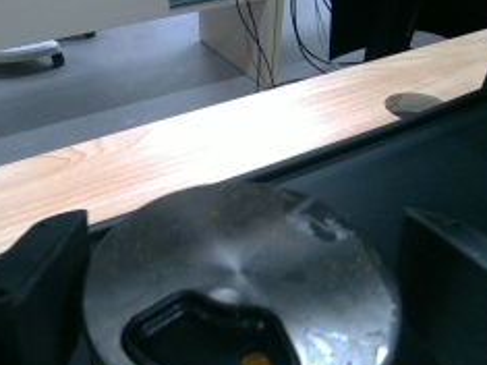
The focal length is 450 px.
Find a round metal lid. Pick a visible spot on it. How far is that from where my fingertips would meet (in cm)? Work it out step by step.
Where the fingertips would meet: pixel (235, 238), depth ≈ 11.2 cm
Round metal lid: pixel (237, 314), depth ≈ 7.3 cm
Forward = object depth - fingertip depth = 7.3 - 11.2 = -3.9 cm
Right of the fingertips ≈ -0.3 cm
Down from the fingertips ≈ 1.0 cm
Straight-line distance = √(forward² + right² + down²) = √((-3.9)² + (-0.3)² + 1.0²) = 4.0 cm
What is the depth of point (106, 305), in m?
0.075
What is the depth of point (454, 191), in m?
0.280
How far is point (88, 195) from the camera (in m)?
0.296
